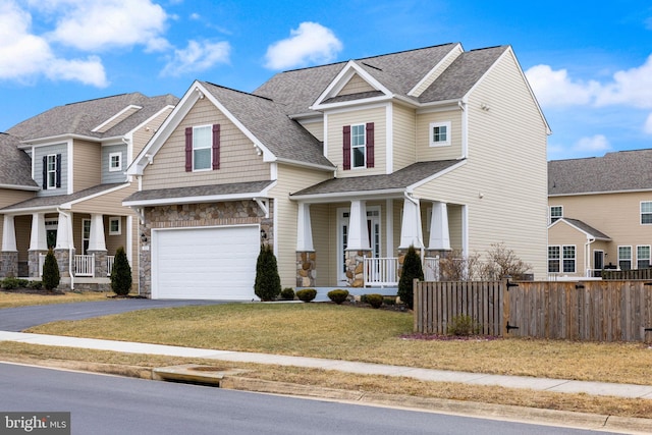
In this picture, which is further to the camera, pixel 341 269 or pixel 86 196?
pixel 86 196

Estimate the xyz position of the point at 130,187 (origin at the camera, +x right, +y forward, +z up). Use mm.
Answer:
(-9615, 39656, 1456)

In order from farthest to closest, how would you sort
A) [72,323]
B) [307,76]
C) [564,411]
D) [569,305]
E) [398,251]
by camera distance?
[307,76]
[398,251]
[72,323]
[569,305]
[564,411]

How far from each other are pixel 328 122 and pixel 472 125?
531 cm

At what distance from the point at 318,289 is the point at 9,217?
1998 cm

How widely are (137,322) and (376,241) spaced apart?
10484mm

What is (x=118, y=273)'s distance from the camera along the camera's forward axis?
104 feet

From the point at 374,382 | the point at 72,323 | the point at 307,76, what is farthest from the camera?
the point at 307,76

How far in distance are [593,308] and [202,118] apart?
17562mm

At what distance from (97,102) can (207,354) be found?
32.4m

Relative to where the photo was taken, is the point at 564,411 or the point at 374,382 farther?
the point at 374,382

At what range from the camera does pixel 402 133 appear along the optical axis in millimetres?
29328

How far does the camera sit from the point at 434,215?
27.1 metres

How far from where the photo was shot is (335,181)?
29.0 metres

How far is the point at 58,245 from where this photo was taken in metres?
37.1

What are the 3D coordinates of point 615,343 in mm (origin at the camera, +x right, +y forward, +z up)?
(5831, 16188, -2541)

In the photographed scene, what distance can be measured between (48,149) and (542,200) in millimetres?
24280

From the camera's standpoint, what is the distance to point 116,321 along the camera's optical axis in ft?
71.6

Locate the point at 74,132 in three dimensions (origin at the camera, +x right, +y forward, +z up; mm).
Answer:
(-12279, 39344, 4134)

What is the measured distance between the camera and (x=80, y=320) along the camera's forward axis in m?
22.2

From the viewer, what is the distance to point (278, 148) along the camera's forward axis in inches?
1108

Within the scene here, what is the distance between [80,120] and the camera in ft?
135

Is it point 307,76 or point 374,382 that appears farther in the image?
point 307,76
